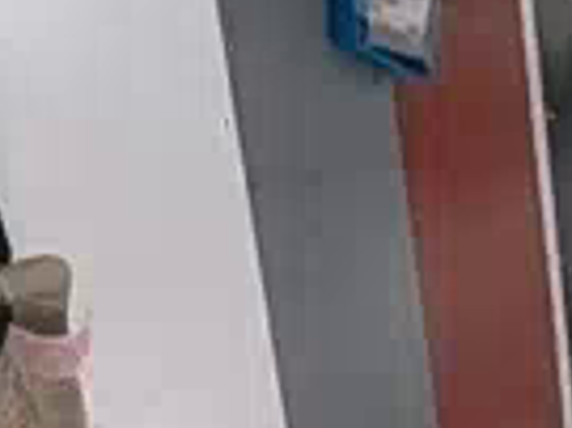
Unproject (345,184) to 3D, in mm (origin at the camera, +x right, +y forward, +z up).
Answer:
(130, 1999, 61)

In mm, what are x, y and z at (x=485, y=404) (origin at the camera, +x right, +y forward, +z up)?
(556, 2509, -533)

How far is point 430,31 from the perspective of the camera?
2.016m

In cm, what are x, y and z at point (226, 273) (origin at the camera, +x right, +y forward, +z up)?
(-2.6, 41.3, -2.7)

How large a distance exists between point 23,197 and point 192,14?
120 millimetres

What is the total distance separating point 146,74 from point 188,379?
5.07 inches

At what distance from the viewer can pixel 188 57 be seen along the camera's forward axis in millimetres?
401

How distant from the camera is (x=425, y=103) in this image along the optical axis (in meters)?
2.335

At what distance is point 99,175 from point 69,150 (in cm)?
1.6

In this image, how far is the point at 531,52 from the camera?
9.672 ft

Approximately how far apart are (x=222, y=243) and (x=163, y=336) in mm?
53

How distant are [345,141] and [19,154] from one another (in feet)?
5.563

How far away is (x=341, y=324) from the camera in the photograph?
1954 millimetres

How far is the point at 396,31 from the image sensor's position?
1.974 metres

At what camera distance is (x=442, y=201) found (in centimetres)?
237.7

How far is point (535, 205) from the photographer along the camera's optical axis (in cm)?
289.8

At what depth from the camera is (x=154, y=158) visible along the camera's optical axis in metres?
0.383

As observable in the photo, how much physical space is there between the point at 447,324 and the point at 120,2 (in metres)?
2.082
